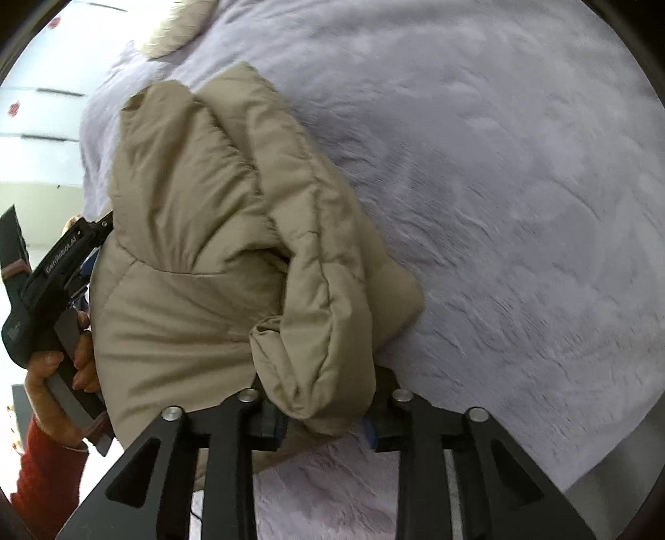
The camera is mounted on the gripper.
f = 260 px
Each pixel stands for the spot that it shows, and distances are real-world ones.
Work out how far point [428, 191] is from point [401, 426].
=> About 0.100 meters.
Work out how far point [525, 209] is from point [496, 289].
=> About 0.038 meters.
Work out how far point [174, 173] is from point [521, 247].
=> About 0.174 meters.
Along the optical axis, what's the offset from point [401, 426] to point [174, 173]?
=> About 0.044 meters.
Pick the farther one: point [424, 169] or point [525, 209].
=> Point [424, 169].
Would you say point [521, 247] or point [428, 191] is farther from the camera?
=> Point [428, 191].
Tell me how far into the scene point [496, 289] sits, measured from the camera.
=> About 0.094 meters.
